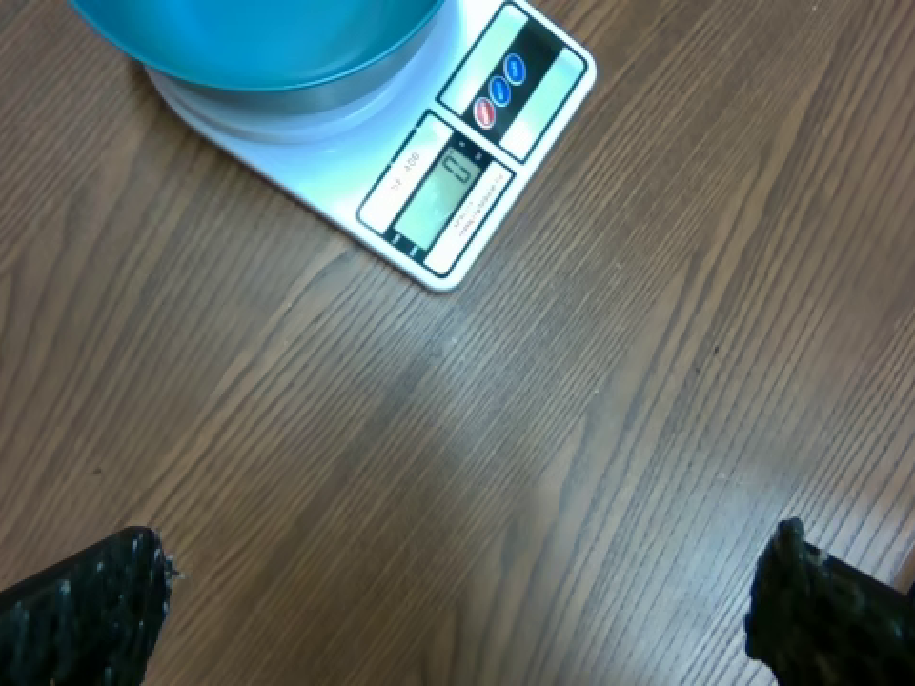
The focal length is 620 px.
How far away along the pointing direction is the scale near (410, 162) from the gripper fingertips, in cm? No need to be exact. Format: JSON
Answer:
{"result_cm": 25}
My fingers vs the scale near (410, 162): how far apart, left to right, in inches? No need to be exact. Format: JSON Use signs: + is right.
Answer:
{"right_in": -1}
